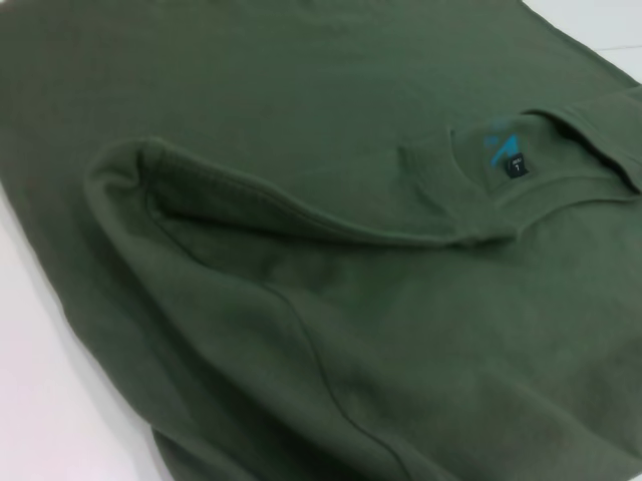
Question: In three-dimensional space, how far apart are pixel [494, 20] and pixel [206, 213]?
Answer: They're about 39.2 cm apart.

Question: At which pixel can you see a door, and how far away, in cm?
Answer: I don't see any door in this image.

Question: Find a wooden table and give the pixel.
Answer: I'd need a view that shows the wooden table, and this one doesn't.

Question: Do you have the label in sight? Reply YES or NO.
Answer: YES

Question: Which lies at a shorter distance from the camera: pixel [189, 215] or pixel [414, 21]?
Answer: Should be pixel [189, 215].

